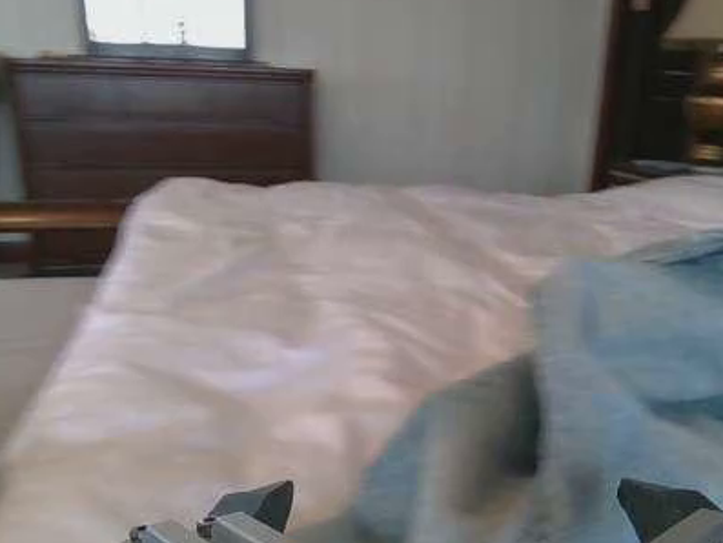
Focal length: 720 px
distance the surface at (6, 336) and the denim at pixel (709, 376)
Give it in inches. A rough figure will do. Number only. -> 44
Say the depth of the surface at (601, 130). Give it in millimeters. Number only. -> 3737
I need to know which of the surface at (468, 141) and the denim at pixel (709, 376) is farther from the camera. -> surface at (468, 141)
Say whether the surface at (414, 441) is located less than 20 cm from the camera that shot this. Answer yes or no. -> No.
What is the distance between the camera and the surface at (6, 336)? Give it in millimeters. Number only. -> 1155
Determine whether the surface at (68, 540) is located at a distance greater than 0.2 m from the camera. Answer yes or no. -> Yes.
